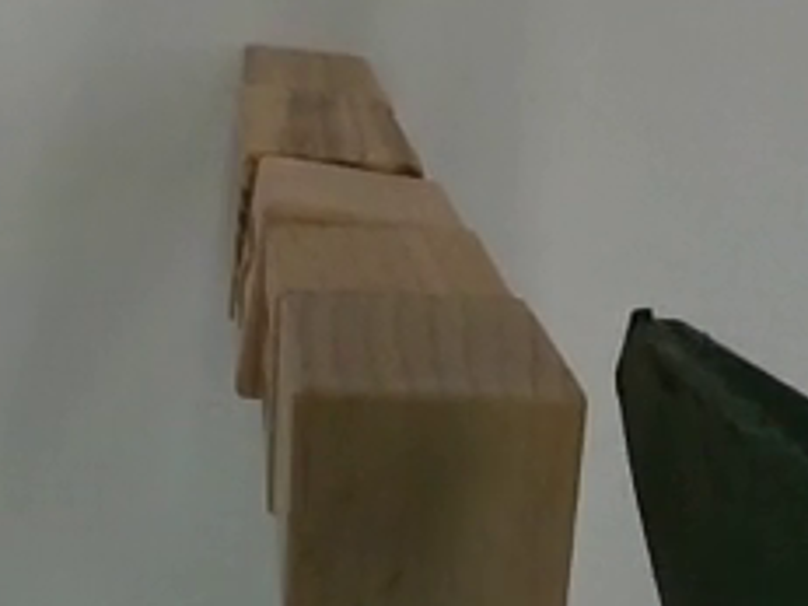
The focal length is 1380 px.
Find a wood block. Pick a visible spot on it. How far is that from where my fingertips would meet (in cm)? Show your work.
Where the fingertips would meet: pixel (258, 348), depth ≈ 14.9 cm
Wood block: pixel (428, 418), depth ≈ 13.7 cm
Forward = object depth − fingertip depth = 13.7 − 14.9 = -1.2 cm
Right of the fingertips ≈ 1.7 cm
Down from the fingertips ≈ 0.6 cm
Distance = √(forward² + right² + down²) = √((-1.2)² + 1.7² + 0.6²) = 2.2 cm
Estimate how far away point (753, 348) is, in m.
0.36
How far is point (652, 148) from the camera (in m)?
0.35
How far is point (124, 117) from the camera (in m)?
0.34
